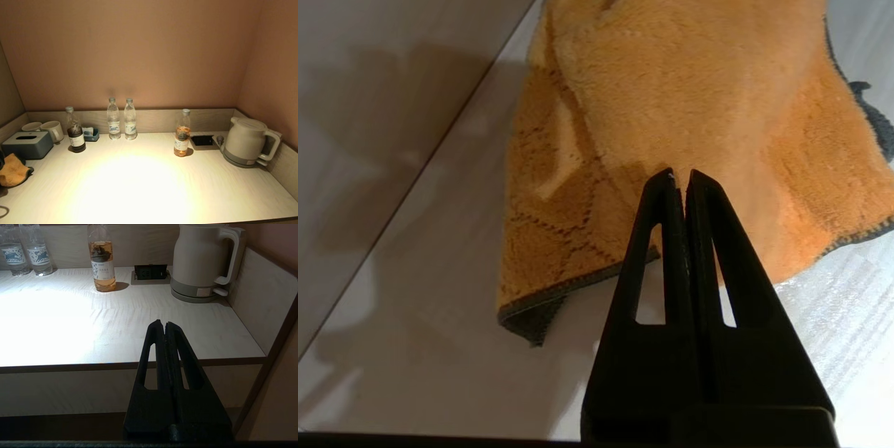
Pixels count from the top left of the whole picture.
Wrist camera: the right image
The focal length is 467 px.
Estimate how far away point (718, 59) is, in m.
0.15
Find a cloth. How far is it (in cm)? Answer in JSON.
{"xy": [695, 105], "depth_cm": 14.5}
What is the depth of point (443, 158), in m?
0.21
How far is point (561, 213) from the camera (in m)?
0.18
